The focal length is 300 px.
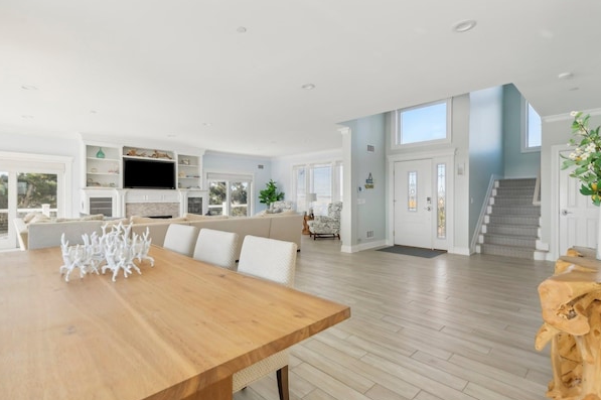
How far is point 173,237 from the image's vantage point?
2.39m

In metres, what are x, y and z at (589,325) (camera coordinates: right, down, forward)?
(1.19, 0.52, 1.25)

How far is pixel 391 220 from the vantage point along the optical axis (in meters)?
6.85

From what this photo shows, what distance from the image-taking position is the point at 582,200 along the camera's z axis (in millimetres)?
4662

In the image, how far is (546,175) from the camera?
507cm

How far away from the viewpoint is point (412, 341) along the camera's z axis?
232 cm

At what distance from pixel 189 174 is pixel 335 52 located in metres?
6.86

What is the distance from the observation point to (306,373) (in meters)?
1.92

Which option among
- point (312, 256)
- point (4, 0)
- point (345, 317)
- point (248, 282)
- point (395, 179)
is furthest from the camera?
point (395, 179)

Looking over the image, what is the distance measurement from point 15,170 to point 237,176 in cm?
542

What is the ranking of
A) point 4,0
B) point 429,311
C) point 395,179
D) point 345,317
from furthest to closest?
1. point 395,179
2. point 429,311
3. point 4,0
4. point 345,317

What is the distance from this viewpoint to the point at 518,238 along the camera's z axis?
18.9ft

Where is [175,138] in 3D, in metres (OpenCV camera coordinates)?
(-2.91, -1.43, 7.06)

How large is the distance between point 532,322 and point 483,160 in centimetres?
491

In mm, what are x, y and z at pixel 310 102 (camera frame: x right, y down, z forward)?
(145, -1417, 4400)

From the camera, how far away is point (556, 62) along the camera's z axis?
2.96 meters

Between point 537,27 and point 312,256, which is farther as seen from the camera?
point 312,256

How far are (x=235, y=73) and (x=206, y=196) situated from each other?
584cm

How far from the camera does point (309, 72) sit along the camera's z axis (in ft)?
10.9

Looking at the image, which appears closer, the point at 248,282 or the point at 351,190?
the point at 248,282

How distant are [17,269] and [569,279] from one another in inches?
101

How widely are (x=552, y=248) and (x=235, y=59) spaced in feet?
18.6

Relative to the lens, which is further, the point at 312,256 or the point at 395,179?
the point at 395,179
